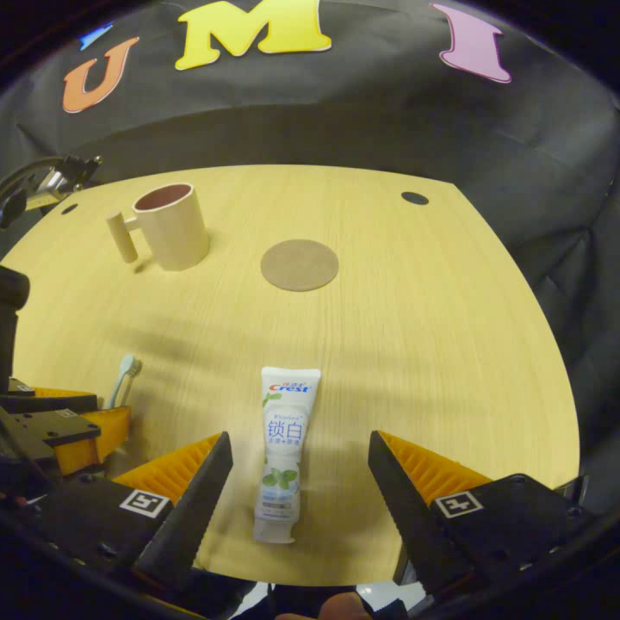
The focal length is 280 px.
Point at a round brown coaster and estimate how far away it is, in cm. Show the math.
Pixel: (298, 261)
Endpoints: (261, 265), (338, 265)
Size in the image = 338 - 261 = 77 px
Real size ≈ 9.1 cm
Distance from the camera = focal length · real size / size in the image = 280 · 9.1 / 77 = 33.1 cm
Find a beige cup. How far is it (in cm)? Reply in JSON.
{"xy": [168, 218], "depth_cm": 25.1}
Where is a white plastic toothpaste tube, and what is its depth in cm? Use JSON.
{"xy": [290, 386], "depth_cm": 19.8}
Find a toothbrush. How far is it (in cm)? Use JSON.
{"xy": [129, 364], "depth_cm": 22.3}
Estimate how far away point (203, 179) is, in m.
0.490
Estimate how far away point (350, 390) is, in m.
0.224
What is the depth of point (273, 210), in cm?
39.9
